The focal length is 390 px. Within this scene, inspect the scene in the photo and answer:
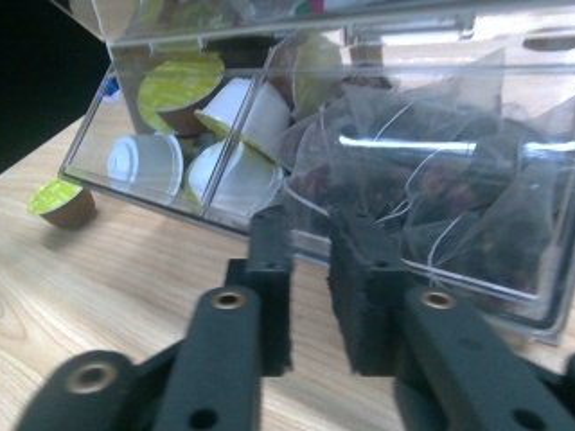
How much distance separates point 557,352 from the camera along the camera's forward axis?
0.17m

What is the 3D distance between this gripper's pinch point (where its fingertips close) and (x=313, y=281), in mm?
118

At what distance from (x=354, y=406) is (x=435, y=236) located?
0.275 ft

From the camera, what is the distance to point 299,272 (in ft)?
0.77

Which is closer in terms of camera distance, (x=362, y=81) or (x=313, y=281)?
(x=362, y=81)

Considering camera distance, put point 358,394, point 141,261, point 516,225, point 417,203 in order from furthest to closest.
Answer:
1. point 141,261
2. point 358,394
3. point 417,203
4. point 516,225

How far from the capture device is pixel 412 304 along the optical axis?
0.233 feet

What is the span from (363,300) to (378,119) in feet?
0.40

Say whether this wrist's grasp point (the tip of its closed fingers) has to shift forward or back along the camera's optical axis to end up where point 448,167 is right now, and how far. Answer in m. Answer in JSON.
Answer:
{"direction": "forward", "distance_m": 0.039}

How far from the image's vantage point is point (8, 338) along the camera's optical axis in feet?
0.85

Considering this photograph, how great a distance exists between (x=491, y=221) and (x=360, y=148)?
0.06m

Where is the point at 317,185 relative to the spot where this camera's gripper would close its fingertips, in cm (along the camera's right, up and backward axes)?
(0.7, 1.9, -4.8)

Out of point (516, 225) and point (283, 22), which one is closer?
point (516, 225)

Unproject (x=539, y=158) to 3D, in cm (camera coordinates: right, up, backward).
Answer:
(8.2, 1.8, -12.8)

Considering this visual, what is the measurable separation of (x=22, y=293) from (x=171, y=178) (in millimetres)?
160

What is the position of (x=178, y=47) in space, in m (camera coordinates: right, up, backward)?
(-0.061, 0.094, -0.216)

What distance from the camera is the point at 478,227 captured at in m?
0.14

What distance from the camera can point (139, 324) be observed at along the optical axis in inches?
9.36

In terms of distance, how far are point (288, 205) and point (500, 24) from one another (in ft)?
0.32

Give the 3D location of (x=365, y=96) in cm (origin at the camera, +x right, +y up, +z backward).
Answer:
(3.7, 5.6, -18.5)

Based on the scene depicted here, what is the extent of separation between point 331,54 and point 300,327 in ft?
0.46

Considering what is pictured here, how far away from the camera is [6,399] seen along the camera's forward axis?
222mm

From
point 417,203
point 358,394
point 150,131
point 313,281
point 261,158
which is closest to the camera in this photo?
point 417,203

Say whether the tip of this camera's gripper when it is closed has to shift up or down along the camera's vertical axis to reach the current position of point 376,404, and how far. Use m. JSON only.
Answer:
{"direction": "down", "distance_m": 0.075}

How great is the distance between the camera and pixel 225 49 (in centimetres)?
20.8

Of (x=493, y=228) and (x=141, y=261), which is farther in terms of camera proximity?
(x=141, y=261)

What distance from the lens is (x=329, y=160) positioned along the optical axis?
17.0cm
